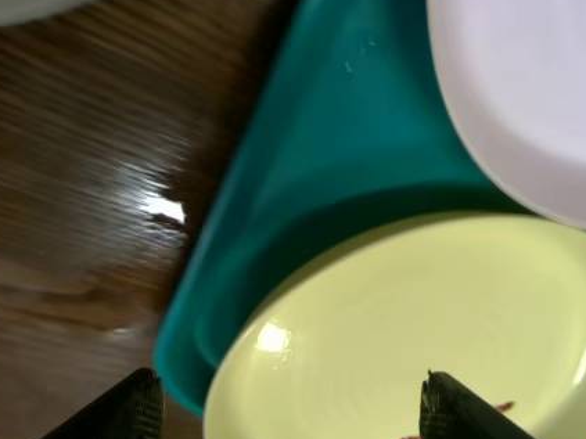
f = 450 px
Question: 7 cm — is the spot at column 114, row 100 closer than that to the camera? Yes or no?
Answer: No.

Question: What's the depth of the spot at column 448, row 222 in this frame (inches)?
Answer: Approximately 5.8 in.

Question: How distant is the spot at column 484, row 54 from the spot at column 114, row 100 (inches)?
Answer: Approximately 4.1 in.

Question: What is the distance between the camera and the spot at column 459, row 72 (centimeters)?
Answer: Approximately 11.6 cm.

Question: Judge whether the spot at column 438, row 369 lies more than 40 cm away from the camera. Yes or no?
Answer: No.

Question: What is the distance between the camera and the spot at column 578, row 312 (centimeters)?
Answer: Approximately 18.6 cm.

